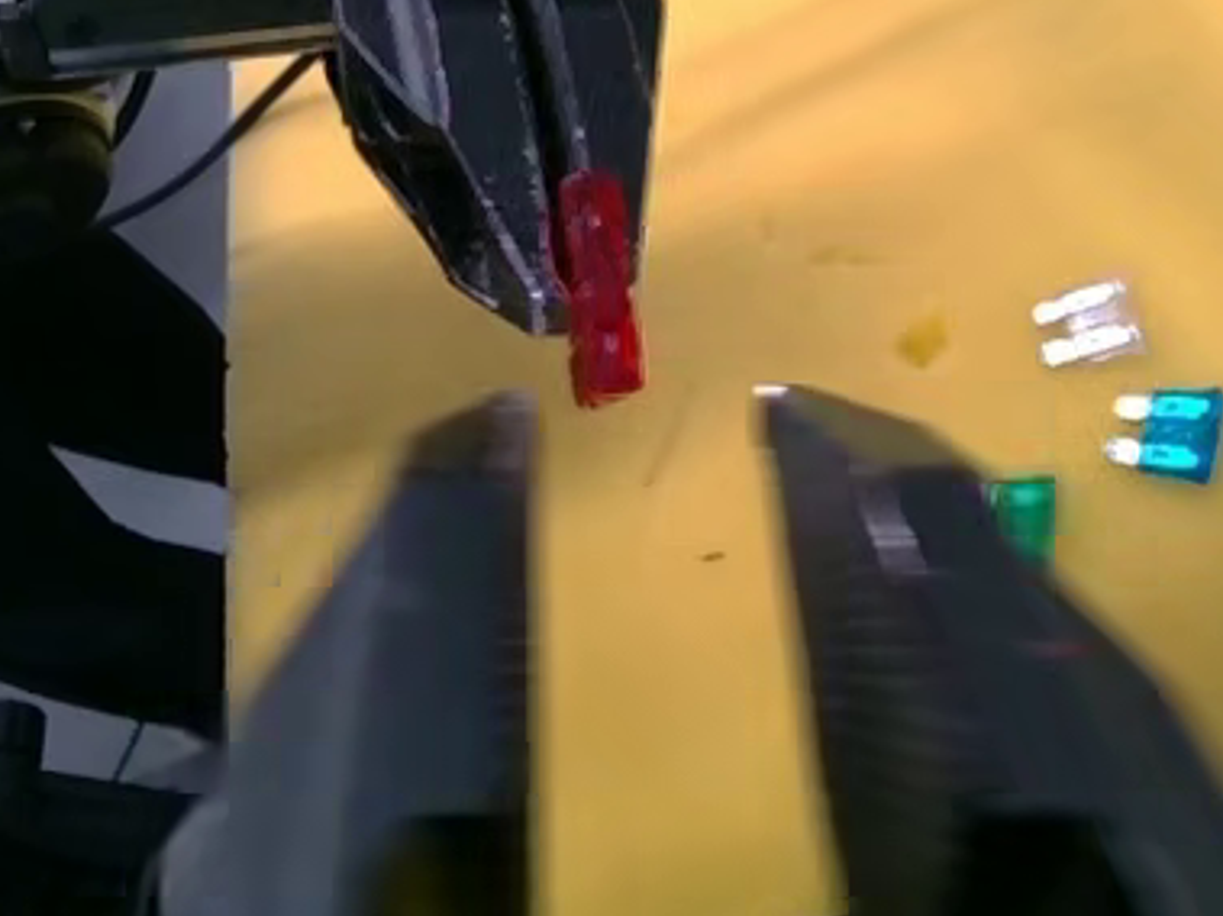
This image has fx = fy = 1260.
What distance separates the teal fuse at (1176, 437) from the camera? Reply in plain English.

Its depth is about 228 mm.

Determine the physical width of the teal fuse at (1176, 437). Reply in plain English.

My estimate is 20 mm.

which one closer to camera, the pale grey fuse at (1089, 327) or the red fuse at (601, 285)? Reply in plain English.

That's the red fuse.

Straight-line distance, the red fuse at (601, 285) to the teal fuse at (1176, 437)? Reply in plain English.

Just about 163 mm.

